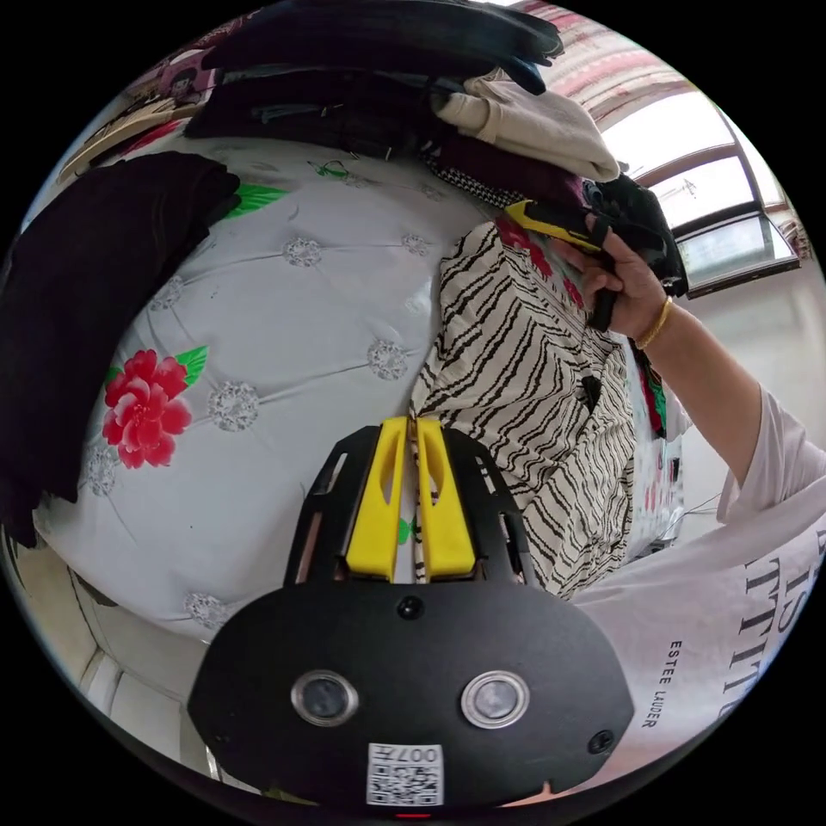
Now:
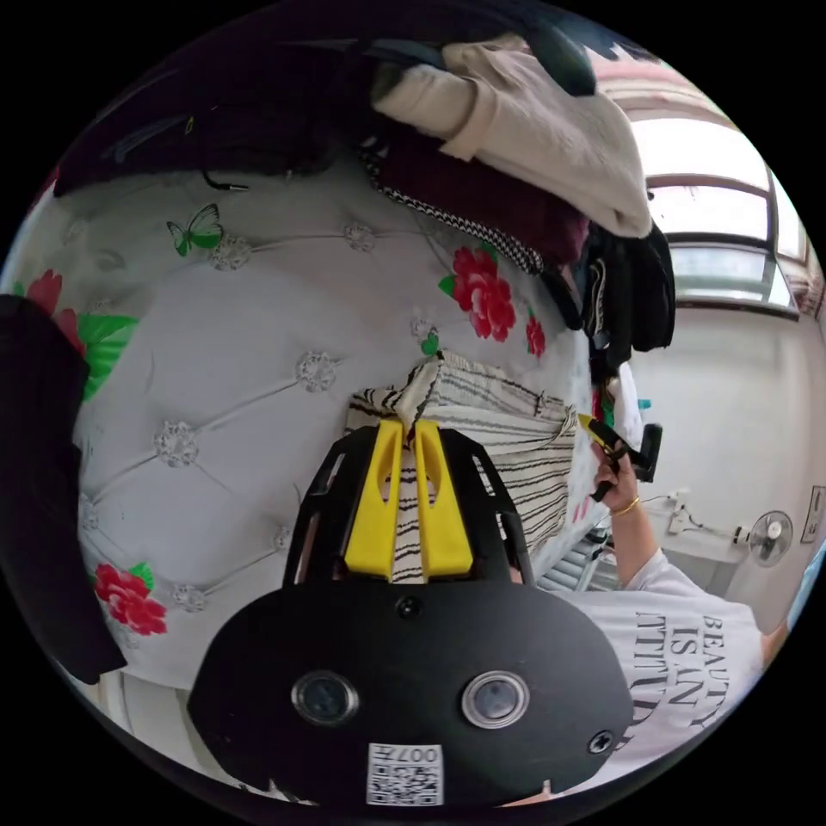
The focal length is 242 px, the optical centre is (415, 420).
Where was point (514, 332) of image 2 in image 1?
[554, 280]
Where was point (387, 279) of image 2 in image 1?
[453, 217]
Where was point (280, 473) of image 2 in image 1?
[384, 294]
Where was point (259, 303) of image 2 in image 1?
[374, 204]
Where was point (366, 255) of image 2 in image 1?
[437, 202]
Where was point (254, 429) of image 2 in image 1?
[367, 260]
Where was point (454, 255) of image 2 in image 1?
[495, 218]
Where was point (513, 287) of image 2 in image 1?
[544, 251]
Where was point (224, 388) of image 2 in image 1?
[348, 233]
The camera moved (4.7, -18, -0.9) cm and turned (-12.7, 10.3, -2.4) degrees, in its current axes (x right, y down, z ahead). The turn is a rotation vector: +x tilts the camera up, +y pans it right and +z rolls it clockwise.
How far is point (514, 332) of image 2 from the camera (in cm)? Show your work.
Match in image 1: (554, 280)
Lens distortion: too large to triangulate
Depth ≈ 33.2 cm
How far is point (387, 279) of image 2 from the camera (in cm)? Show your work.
Match in image 1: (453, 217)
Lens distortion: too large to triangulate
Depth ≈ 19.8 cm
